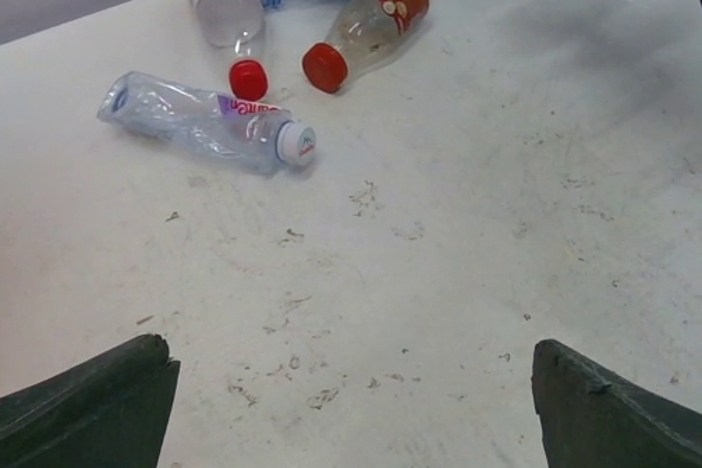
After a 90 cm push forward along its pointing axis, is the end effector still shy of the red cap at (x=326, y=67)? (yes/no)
No
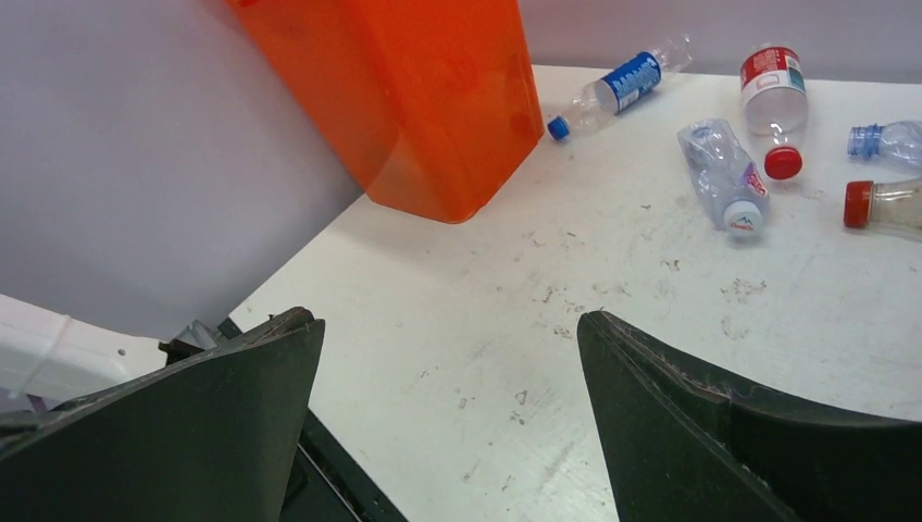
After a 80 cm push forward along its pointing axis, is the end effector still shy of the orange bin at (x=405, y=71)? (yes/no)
No
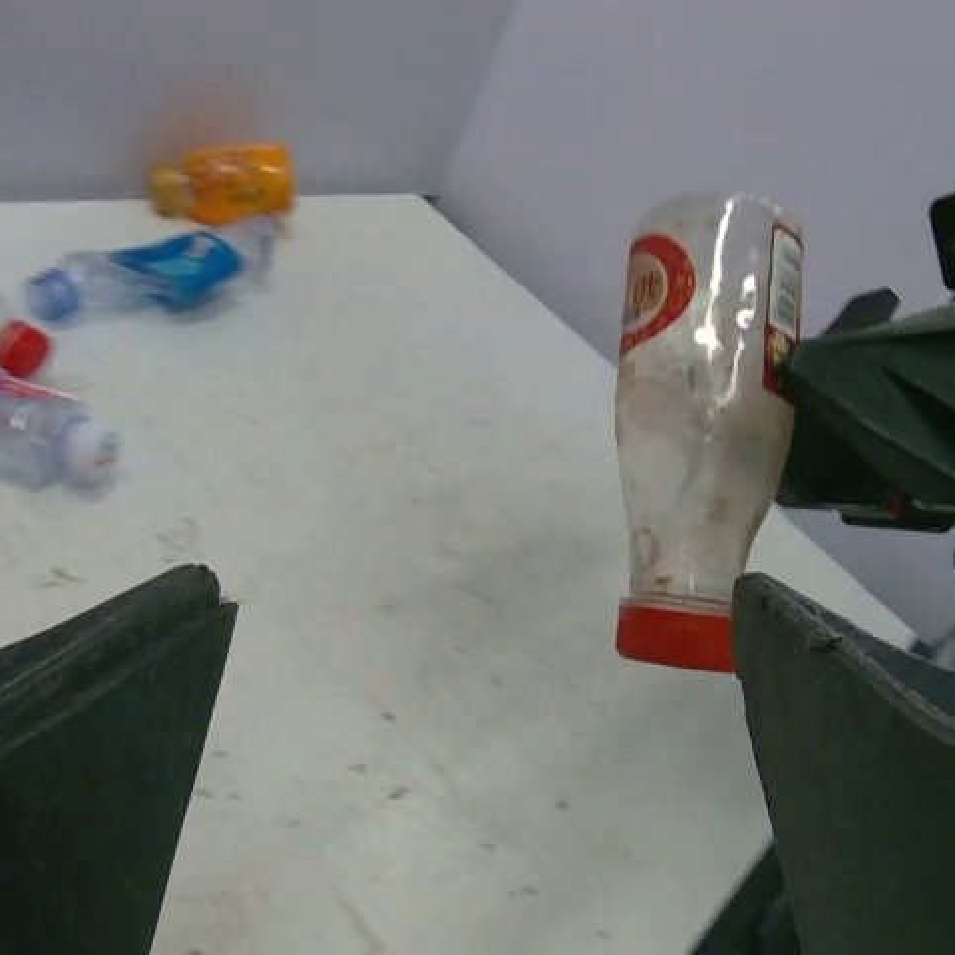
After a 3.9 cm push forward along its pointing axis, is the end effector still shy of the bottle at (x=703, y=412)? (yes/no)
Yes
